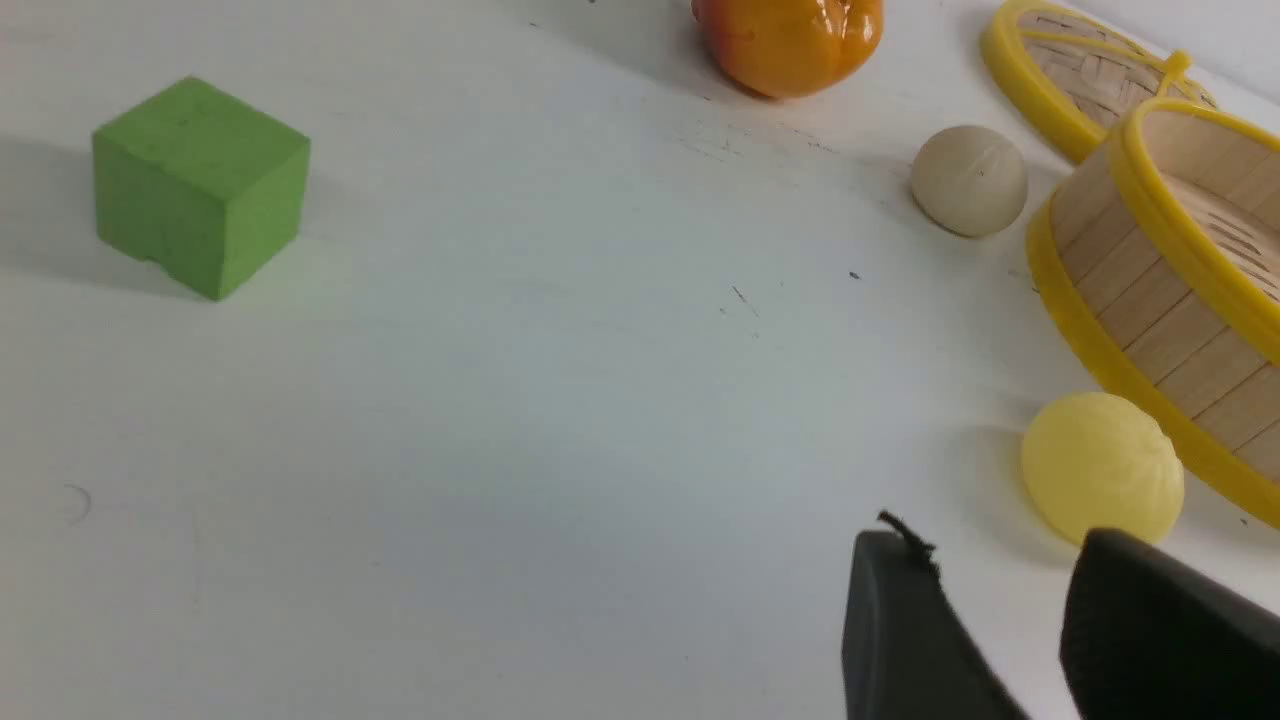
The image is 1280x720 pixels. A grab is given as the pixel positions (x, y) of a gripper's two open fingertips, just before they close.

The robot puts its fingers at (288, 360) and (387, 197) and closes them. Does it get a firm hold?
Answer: No

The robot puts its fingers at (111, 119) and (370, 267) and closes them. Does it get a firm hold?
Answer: Yes

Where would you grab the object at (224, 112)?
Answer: [[76, 146], [350, 277]]

